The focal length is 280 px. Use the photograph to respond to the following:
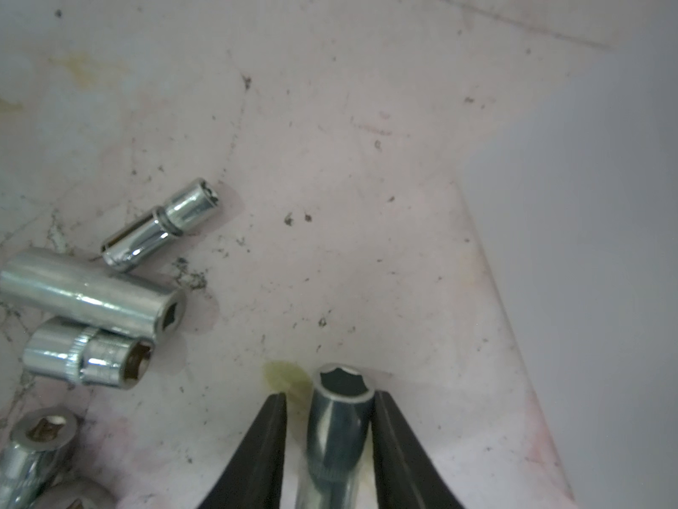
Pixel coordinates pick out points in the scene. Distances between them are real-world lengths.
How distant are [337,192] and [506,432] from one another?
10.0 centimetres

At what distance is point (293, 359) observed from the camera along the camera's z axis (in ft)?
0.331

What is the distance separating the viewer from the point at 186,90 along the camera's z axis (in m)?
0.089

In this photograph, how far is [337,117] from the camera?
0.300ft

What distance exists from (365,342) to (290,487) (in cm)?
5.9

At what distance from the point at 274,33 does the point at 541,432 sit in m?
0.157

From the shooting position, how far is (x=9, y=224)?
0.092 meters

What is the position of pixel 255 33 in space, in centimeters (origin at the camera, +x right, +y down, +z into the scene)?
(-2.6, -6.5, 8.7)

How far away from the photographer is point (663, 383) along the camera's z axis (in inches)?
4.07

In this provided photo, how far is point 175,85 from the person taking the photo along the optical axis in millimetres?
89

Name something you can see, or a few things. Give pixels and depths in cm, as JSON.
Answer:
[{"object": "shiny steel socket", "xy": [340, 423], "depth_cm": 8.6}]

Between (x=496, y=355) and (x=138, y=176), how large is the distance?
0.135m

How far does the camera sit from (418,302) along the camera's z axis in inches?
3.92

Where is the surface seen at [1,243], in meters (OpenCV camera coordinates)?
(-0.116, -0.004, 0.093)

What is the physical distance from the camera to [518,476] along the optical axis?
4.27 inches
